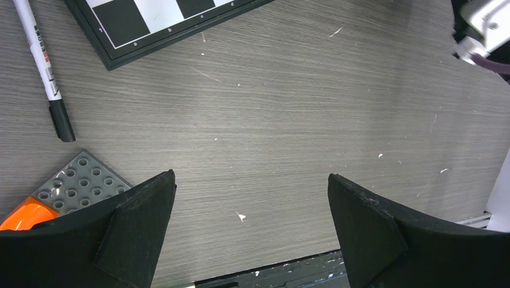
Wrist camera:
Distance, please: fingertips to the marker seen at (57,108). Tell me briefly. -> About 0.211 meters straight-line.
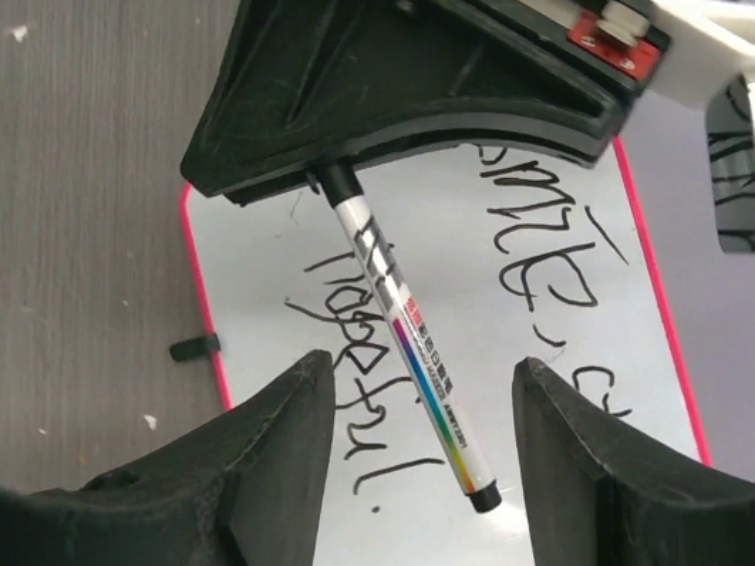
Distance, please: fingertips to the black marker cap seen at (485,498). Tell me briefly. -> About 0.053 meters straight-line.
